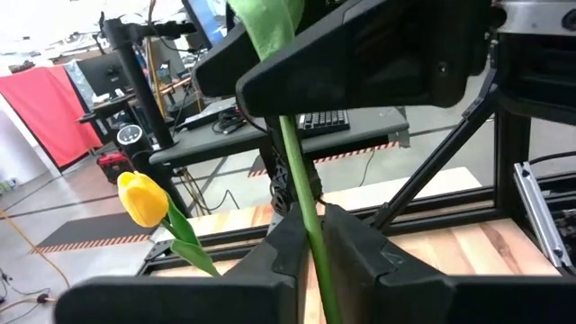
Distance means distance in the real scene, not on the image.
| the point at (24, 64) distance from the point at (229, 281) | 6.12 m |
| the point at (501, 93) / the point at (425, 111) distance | 3.31 m |
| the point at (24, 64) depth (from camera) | 4.38 m |
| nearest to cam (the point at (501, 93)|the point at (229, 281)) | the point at (229, 281) |
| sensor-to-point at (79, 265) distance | 2.30 m |
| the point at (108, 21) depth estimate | 0.79 m |
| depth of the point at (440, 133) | 2.54 m |
